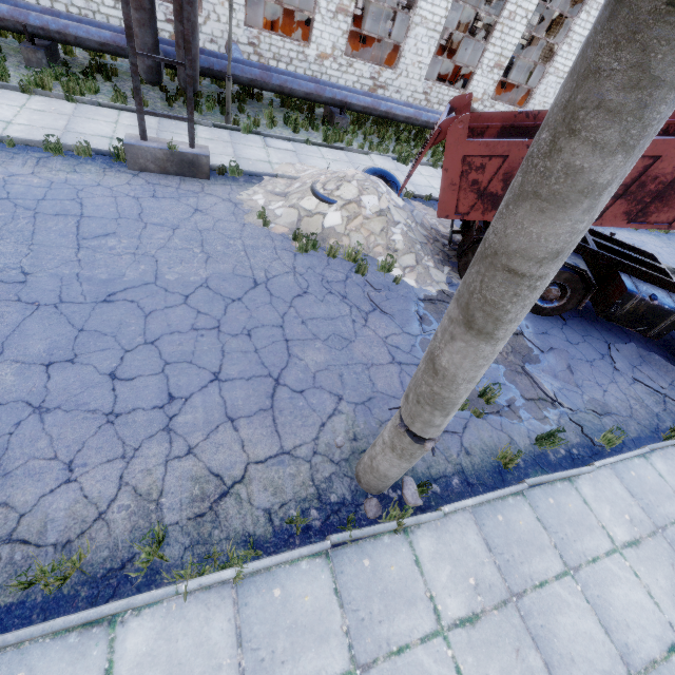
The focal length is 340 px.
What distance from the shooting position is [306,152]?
11.4 meters

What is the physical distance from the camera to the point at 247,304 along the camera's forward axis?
5906mm

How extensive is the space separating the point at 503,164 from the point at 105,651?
8363 mm

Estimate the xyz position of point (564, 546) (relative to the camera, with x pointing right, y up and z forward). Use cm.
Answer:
(301, -277, 447)

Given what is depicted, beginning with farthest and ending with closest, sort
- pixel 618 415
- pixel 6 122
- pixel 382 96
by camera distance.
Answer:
pixel 382 96 → pixel 6 122 → pixel 618 415

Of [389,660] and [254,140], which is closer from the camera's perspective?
[389,660]

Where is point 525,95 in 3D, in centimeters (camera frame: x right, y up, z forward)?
(1264, 1625, 2266)

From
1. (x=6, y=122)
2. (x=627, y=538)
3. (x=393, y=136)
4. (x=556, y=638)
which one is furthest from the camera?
(x=393, y=136)

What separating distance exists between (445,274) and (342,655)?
23.9ft

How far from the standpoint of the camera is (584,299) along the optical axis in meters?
7.49

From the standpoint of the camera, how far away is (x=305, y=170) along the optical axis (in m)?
10.2

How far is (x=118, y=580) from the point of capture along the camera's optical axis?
123 inches

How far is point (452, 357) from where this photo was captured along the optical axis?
7.59ft

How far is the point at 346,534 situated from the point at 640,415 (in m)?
6.68

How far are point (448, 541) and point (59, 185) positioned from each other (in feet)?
30.3

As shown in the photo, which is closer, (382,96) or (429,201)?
(429,201)

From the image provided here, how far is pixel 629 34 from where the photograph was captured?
3.54 ft

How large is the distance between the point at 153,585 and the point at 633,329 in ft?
31.5

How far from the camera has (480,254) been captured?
188 cm

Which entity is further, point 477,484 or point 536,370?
point 536,370

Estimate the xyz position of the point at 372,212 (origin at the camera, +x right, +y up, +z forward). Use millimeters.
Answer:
(832, 2942, 7945)

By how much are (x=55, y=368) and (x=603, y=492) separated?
8.01 metres

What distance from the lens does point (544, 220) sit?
1515 mm
